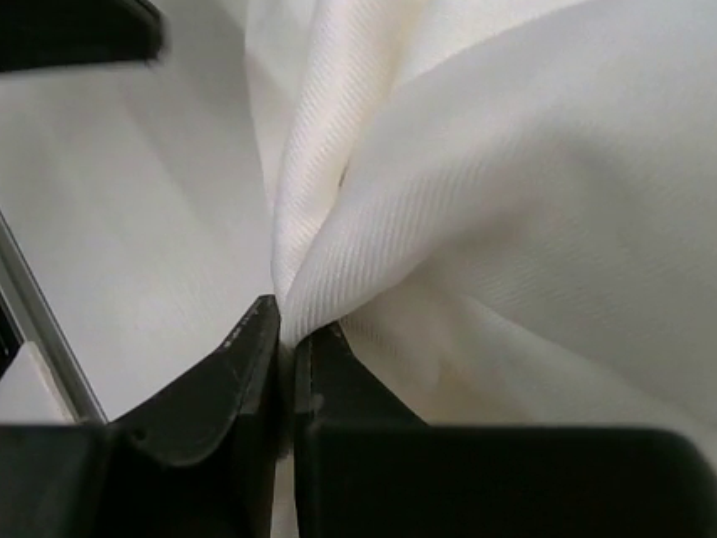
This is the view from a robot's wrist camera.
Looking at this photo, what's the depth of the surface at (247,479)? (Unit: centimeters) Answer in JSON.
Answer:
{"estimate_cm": 7.8}
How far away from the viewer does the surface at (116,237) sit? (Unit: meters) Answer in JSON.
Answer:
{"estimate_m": 0.360}
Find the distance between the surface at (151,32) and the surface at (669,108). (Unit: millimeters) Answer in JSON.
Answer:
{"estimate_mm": 151}
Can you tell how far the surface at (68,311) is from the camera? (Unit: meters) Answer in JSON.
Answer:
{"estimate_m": 0.400}
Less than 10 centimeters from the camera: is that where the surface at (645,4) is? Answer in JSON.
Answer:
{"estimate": false}
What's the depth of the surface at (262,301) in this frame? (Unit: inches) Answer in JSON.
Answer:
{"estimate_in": 5.5}
